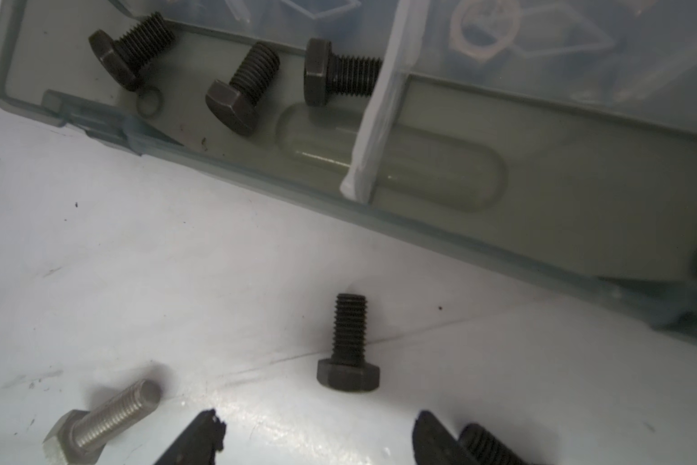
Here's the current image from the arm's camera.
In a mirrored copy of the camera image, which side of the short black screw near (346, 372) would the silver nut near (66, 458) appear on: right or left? Right.
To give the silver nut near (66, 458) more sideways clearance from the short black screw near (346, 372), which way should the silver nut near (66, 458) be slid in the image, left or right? Left.
